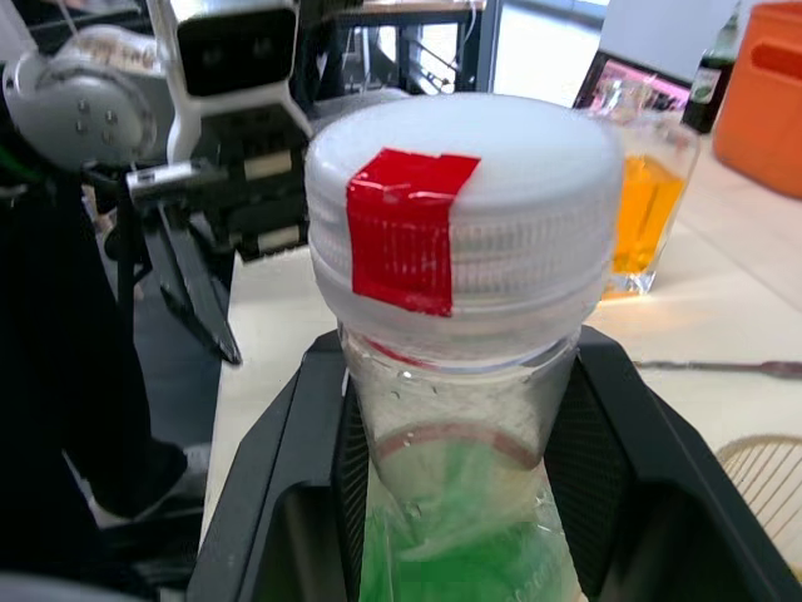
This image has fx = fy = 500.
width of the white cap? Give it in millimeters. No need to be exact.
I'd say 37 mm.

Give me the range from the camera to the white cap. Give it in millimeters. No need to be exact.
54 mm.

